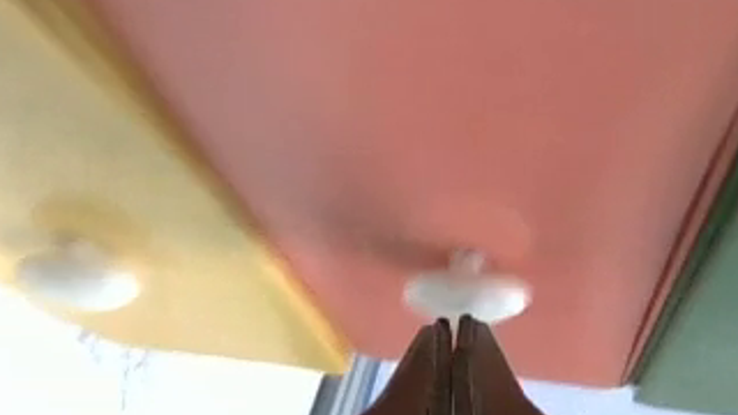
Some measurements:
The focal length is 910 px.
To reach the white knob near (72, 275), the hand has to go left.
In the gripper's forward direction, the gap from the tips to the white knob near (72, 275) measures 11mm.
